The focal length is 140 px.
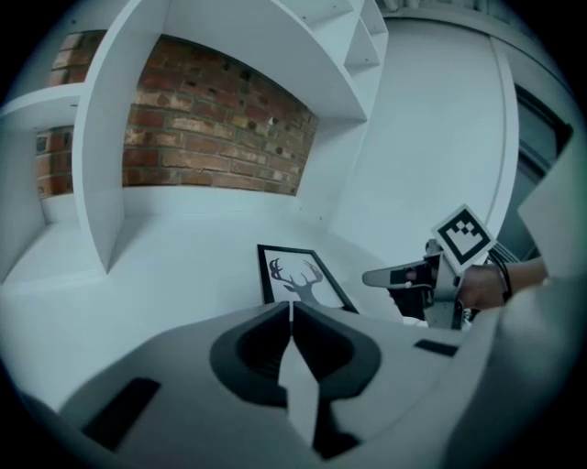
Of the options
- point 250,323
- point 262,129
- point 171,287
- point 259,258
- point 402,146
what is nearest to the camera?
point 250,323

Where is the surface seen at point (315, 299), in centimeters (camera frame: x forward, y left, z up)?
(21.5, -4.0, -10.9)

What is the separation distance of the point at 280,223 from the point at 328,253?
0.21 meters

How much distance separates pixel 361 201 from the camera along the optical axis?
20.50 inches

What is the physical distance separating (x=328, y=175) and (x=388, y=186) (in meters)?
0.26

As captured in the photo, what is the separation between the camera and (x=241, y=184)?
552 millimetres

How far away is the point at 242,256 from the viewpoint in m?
0.27

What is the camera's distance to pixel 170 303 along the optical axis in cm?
13.4

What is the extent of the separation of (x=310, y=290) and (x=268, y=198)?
452mm

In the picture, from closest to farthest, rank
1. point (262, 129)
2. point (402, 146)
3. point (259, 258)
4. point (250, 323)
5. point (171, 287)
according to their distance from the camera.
point (250, 323), point (171, 287), point (259, 258), point (402, 146), point (262, 129)

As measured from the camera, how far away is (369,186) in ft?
1.61

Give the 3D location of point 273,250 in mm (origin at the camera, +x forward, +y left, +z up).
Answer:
(315, 41, -38)

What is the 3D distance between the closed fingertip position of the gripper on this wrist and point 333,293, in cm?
15.7

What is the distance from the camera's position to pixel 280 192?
2.418ft

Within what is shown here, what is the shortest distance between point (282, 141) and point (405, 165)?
21.05 inches

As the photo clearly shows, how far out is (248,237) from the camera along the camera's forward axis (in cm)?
34.8

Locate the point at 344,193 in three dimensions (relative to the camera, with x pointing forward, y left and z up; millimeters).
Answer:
(558, -226, 174)

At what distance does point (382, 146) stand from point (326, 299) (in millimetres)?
581

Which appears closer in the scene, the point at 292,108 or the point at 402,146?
the point at 402,146

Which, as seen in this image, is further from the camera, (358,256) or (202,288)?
(358,256)

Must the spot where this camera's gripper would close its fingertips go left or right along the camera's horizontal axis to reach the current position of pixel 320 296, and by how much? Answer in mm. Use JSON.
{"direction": "right", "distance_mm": 42}

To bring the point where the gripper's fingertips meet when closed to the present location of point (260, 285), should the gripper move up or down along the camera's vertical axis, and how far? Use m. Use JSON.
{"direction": "down", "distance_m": 0.030}

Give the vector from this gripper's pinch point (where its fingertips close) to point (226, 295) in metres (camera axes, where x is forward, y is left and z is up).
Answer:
(0.071, 0.104, -0.037)

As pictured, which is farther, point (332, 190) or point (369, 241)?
point (332, 190)

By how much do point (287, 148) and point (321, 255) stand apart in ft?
1.81

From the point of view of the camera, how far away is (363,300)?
252 mm

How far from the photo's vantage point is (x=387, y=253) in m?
0.48
